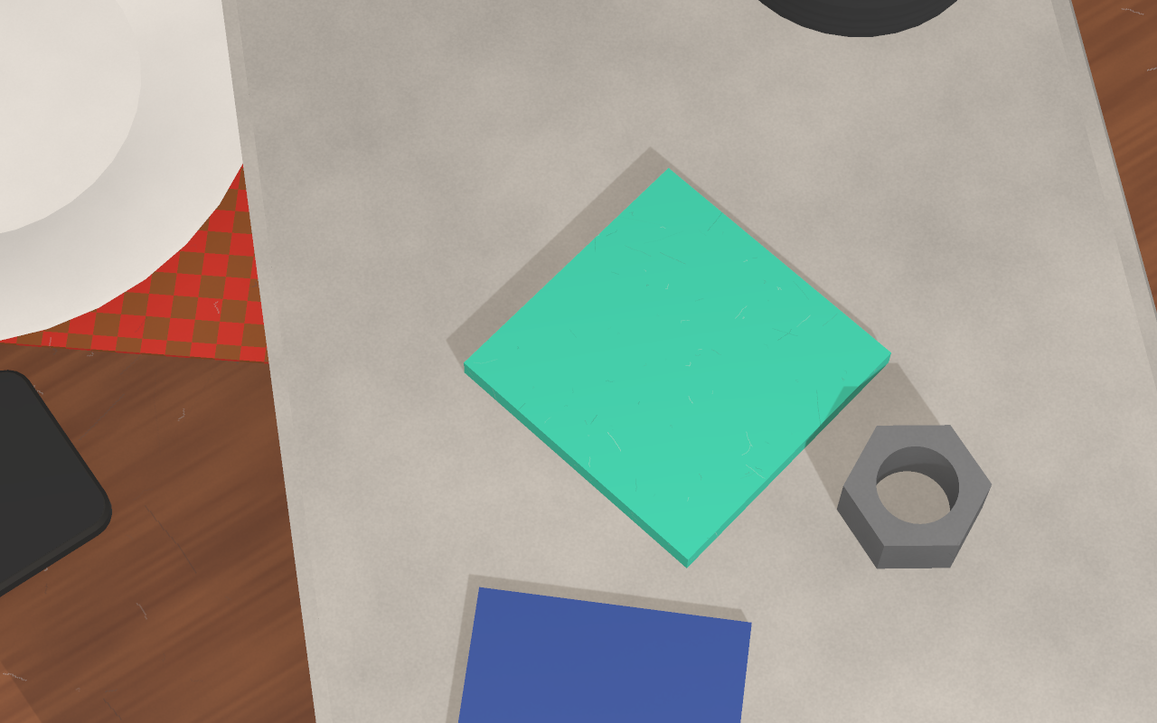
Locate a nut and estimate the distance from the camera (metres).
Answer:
(929, 460), 0.696 metres

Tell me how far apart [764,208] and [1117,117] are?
0.354 metres

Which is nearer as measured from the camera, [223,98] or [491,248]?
[491,248]

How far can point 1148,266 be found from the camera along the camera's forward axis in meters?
1.023

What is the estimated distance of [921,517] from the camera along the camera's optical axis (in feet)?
2.297

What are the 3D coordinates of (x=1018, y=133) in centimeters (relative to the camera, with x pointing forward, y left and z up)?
(74.5, -11.9, 6.2)

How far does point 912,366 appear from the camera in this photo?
71.7 cm

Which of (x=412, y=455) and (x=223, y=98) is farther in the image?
(x=223, y=98)

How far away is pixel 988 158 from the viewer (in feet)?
2.434

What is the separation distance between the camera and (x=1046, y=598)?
2.270 ft

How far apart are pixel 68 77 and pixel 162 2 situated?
46 millimetres

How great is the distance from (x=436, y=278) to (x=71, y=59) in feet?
1.208

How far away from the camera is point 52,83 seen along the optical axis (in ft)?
3.419

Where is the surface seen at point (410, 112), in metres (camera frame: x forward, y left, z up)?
(0.745, 0.045, 0.067)

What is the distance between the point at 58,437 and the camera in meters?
0.981

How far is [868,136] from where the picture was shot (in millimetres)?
744

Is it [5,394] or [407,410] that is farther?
[5,394]

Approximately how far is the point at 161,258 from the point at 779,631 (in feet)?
1.268
